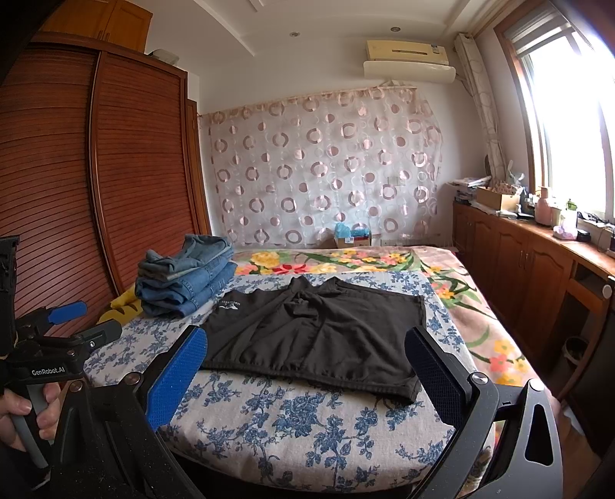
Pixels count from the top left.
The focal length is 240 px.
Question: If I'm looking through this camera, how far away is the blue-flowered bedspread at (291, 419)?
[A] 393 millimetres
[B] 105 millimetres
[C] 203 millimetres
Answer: [C] 203 millimetres

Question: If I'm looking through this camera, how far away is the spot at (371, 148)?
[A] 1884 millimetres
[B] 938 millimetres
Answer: [A] 1884 millimetres

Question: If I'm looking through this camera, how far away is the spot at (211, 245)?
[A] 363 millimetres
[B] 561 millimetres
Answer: [B] 561 millimetres

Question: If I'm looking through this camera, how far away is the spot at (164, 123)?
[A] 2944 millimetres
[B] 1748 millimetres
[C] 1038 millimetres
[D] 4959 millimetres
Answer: [C] 1038 millimetres

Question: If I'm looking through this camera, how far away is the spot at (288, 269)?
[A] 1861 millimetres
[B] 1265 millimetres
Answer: [B] 1265 millimetres

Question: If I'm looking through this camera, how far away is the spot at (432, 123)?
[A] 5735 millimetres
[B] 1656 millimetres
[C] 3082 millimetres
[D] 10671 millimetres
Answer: [B] 1656 millimetres

